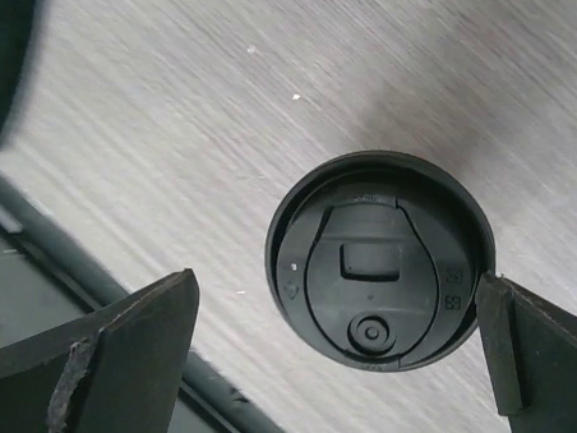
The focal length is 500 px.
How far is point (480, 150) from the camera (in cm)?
25.9
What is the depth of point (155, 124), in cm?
29.2
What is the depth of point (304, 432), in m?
0.334
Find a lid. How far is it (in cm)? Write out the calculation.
Position in the image: (379, 248)
Opposite edges: (345, 363), (411, 156)
Span in pixels = sqrt((411 - 345)**2 + (363 - 156)**2) = 217 px
True span ~ 8.0 cm
Depth = focal length * true span / span in pixels = 500 * 8.0 / 217 = 18.4 cm
